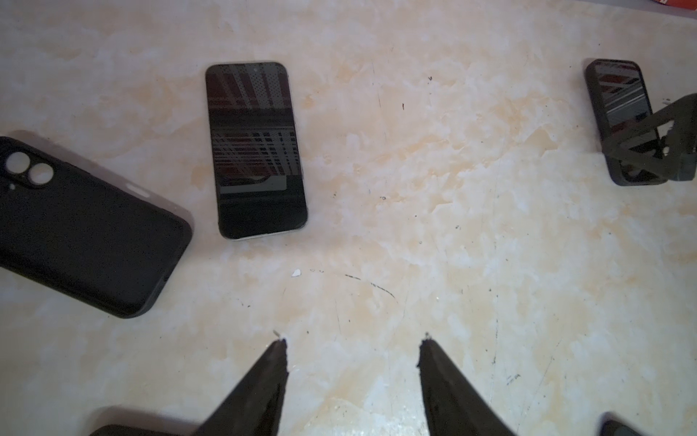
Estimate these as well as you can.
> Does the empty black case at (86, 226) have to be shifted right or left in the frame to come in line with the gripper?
right
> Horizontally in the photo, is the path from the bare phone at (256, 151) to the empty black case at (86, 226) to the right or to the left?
left
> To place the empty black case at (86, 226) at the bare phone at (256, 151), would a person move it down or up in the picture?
up
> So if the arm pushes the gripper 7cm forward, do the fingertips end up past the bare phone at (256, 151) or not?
Nope.
